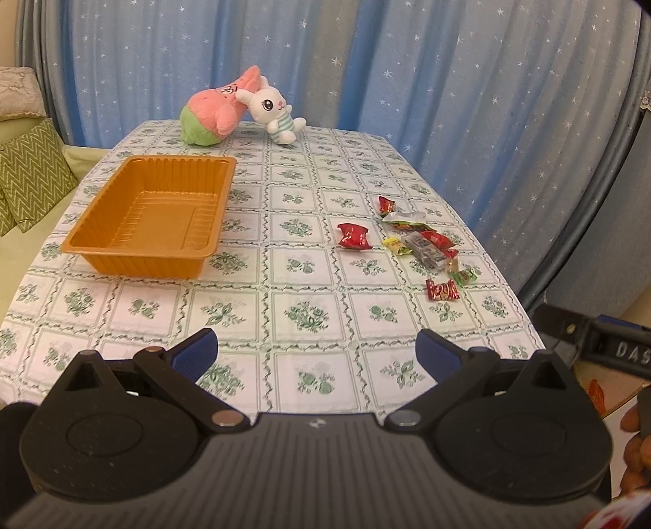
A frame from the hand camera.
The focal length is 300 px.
### Which one is farther, camera-wise: the empty orange plastic tray near <101, 250> or the red packet near <354, 237>? Format: JSON
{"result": "red packet"}

### Tell me the distance between the camera and the floral tablecloth near <301, 212>. Measure in centimetres. Format: JSON
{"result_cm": 52.8}

### please estimate depth for the red-gold candy near <442, 290>
Measure in centimetres. Format: JSON
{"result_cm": 42.1}

### Please give distance of the red-gold candy near <442, 290> from the floral tablecloth near <301, 212>. Measure in centimetres. Format: JSON
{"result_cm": 27.0}

### the depth at the white rabbit near <274, 109>? Measure in centimetres. Format: JSON
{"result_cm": 67.5}

